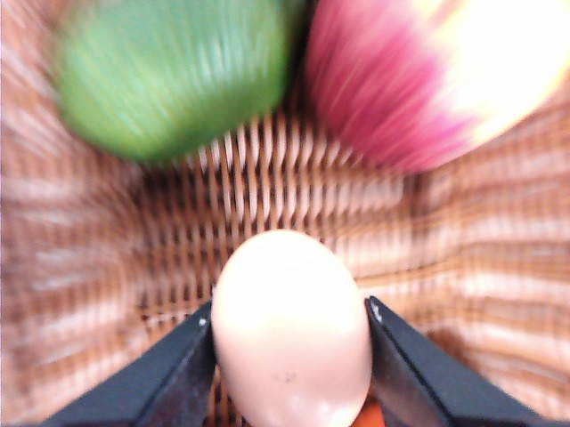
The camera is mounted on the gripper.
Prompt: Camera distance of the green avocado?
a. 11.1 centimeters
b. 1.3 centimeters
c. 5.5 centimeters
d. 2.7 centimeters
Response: a

